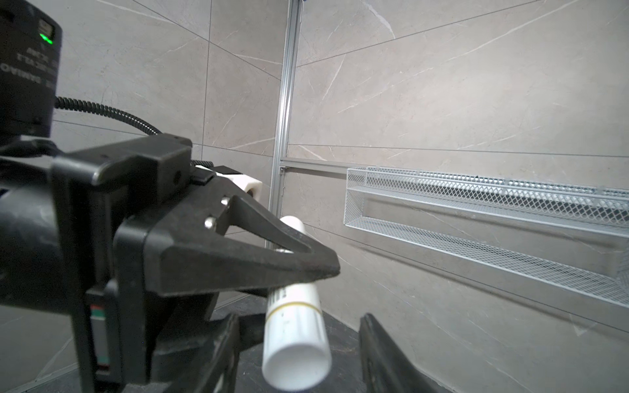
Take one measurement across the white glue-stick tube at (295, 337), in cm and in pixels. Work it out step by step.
Real size ~ 2.3 cm
Edges: (263, 344), (325, 331)
Size in the image = sqrt((325 - 263)**2 + (344 - 331)**2) = 63 px
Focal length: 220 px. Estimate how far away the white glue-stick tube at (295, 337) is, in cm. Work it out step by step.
Distance = focal length * real size / size in the image = 220 * 2.3 / 63 = 8.0 cm
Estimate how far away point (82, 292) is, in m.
0.074
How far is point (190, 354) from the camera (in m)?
0.089
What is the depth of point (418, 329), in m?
0.534
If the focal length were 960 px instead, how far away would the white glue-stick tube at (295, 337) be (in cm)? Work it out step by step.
Distance = focal length * real size / size in the image = 960 * 2.3 / 63 = 35.0 cm
